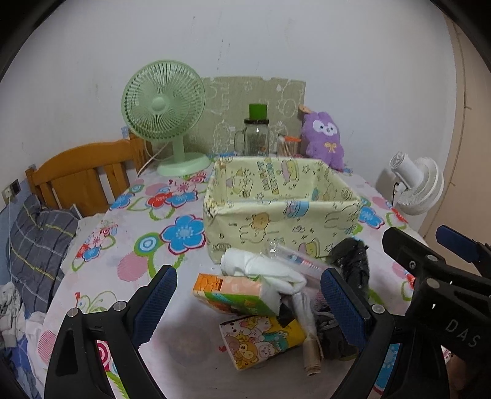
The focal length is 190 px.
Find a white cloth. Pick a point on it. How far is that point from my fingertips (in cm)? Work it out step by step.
Where the fingertips would meet: at (247, 263), depth ≈ 13.1 cm
White cloth: at (237, 262), depth ≈ 17.9 cm
Ahead = object depth - fingertip depth = 17.9 - 13.1 = 4.8 cm
Right of the fingertips ≈ -0.9 cm
Down from the fingertips ≈ 1.2 cm
Distance = √(ahead² + right² + down²) = √(4.8² + (-0.9)² + 1.2²) = 5.0 cm
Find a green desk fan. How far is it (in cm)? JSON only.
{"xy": [162, 103], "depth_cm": 34.2}
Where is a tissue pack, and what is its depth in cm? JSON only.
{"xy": [237, 295], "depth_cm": 14.6}
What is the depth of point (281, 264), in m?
0.181
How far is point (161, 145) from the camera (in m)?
0.614
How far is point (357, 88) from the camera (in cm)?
51.9
